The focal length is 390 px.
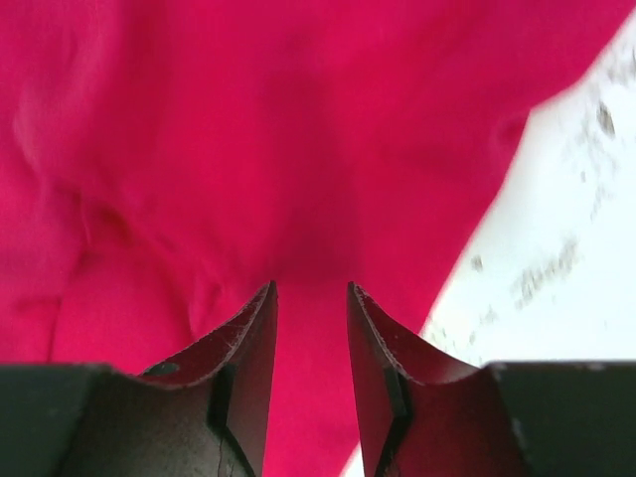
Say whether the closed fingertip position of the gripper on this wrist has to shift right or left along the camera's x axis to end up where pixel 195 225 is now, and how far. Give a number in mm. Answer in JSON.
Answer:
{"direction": "left", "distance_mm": 50}

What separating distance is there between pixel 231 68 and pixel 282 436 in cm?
17.2

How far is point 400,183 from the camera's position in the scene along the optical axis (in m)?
0.164

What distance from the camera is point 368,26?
0.155 metres

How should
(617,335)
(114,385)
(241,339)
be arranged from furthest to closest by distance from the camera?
(617,335) > (241,339) > (114,385)

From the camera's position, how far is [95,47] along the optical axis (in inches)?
6.12

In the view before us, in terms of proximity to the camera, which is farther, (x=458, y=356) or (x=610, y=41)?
(x=458, y=356)

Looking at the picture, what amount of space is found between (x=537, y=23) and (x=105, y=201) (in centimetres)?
18.9

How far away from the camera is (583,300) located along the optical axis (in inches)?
7.13

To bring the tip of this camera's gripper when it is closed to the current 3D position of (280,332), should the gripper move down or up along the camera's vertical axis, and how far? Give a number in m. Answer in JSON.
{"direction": "down", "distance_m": 0.023}

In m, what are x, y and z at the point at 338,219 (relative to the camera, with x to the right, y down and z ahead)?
(0.010, -0.009, 0.167)

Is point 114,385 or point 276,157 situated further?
point 276,157

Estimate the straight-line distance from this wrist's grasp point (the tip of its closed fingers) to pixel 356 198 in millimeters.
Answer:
46

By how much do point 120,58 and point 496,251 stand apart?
0.596 feet

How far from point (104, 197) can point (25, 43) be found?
70 millimetres

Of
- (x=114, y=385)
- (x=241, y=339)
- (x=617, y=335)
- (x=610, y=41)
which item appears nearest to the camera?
(x=114, y=385)

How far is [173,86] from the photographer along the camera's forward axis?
0.160m

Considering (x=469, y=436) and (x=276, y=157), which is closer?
(x=469, y=436)

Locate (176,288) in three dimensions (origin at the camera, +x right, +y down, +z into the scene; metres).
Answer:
(-0.064, 0.023, 0.178)

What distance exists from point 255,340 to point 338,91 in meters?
0.109

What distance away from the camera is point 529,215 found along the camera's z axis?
174 mm

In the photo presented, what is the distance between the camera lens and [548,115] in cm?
16.5

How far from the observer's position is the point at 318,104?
0.160 meters

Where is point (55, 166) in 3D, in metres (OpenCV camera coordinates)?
(-0.110, -0.031, 0.162)

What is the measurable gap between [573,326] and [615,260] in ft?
0.117

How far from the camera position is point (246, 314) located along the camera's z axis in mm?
110

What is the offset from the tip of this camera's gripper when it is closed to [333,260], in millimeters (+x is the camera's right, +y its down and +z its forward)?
(10, -11, 23)
